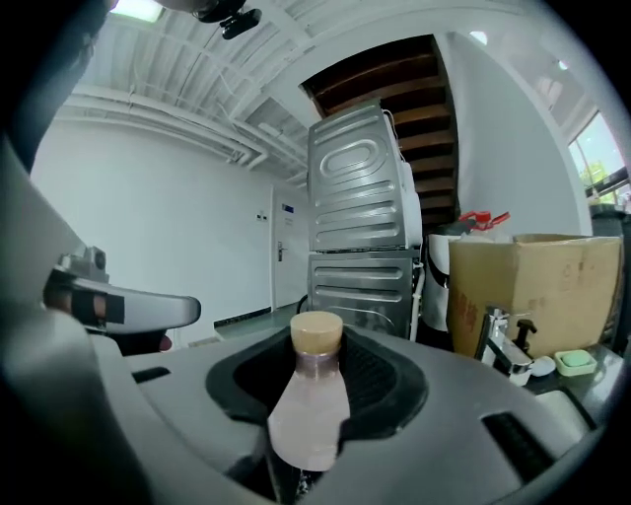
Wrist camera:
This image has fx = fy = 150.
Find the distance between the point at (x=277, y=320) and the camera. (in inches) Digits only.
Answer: 76.4
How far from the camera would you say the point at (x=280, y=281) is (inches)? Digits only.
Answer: 93.9
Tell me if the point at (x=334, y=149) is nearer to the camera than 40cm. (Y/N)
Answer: N
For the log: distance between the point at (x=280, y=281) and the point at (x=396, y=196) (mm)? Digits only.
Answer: 2180
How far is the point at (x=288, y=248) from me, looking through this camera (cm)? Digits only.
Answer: 256.3
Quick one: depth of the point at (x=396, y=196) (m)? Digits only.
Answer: 0.542
